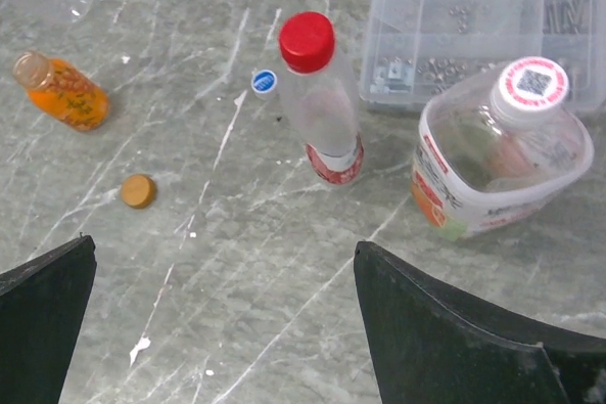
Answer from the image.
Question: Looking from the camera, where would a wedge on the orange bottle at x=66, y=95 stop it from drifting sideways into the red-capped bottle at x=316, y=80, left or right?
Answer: right

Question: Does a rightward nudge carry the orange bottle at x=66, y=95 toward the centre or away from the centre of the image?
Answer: toward the centre

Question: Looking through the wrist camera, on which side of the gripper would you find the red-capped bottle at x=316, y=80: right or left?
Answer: right

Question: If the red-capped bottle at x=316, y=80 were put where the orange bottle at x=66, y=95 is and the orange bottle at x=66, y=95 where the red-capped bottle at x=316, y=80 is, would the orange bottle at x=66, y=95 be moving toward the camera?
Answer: yes

